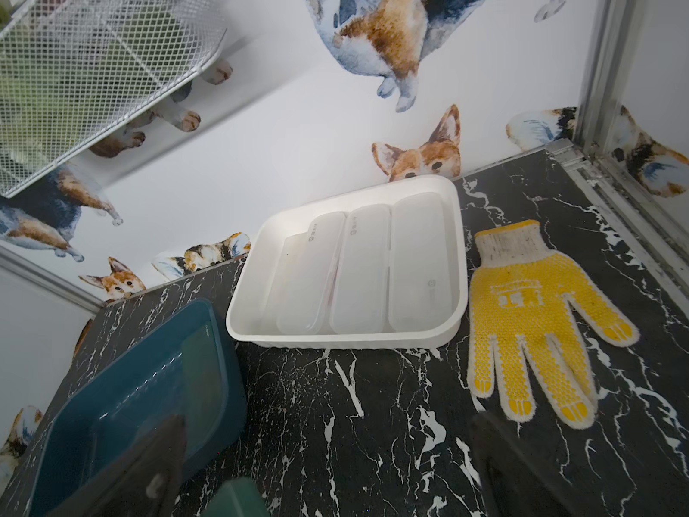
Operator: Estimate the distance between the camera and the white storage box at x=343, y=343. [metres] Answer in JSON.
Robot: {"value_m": 0.357}
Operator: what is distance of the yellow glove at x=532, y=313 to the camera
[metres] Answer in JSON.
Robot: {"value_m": 0.346}
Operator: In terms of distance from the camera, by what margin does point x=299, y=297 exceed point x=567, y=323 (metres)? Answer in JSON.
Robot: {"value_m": 0.119}
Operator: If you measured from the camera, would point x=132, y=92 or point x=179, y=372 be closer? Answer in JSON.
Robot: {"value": "point x=132, y=92"}
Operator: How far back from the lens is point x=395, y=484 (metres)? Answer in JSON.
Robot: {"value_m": 0.309}
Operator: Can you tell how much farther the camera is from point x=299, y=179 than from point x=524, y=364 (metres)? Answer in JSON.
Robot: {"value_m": 0.233}
